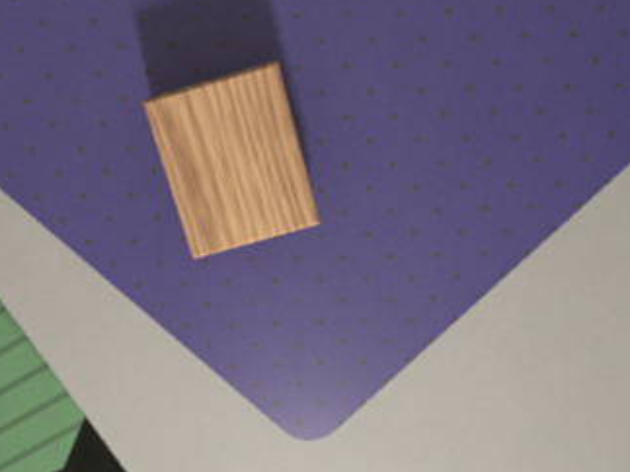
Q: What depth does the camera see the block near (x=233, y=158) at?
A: 25.6 centimetres
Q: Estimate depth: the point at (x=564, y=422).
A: 33.2 centimetres
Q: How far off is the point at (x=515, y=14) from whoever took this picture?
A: 27.9 centimetres
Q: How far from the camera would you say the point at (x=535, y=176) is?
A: 29.7 centimetres
